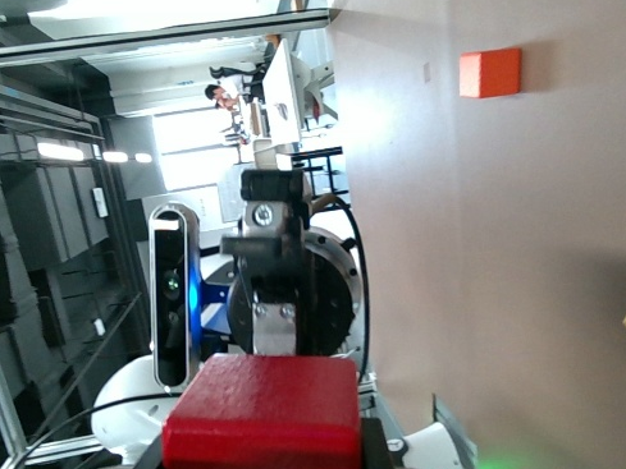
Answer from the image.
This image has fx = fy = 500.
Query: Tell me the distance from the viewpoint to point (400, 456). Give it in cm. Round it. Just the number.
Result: 86
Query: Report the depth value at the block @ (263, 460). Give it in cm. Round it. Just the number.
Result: 12
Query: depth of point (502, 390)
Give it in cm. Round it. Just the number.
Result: 70
